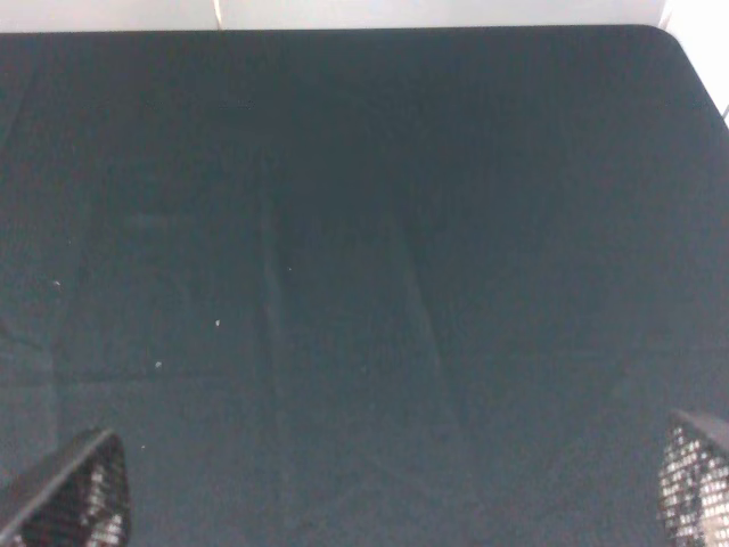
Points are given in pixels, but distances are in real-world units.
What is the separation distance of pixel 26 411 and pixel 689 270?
1.358 ft

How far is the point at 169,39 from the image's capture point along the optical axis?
2.021 feet

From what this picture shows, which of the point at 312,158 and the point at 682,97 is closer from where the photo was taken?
the point at 312,158

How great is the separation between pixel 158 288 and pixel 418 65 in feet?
1.013

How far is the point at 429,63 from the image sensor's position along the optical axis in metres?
0.603

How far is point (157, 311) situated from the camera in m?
0.428

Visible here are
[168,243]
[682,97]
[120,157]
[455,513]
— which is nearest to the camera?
[455,513]

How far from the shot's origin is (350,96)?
1.874ft

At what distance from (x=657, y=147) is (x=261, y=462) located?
0.384 m

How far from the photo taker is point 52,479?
0.084 metres

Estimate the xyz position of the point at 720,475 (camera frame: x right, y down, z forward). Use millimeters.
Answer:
(48, 26, 92)

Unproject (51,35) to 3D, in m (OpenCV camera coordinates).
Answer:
(-0.274, -0.214, 0.614)

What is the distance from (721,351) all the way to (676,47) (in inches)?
13.28

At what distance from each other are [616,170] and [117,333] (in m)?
0.371

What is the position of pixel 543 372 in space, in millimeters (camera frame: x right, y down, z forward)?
(107, 55, 403)

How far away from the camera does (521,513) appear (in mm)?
350

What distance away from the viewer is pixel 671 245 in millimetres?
469

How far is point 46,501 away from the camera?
0.081 meters

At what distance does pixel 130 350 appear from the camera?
40.9 centimetres

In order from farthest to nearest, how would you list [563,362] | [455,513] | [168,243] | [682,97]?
1. [682,97]
2. [168,243]
3. [563,362]
4. [455,513]

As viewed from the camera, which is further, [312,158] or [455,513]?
[312,158]

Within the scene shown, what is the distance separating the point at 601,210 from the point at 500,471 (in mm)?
219

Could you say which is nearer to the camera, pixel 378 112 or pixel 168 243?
pixel 168 243
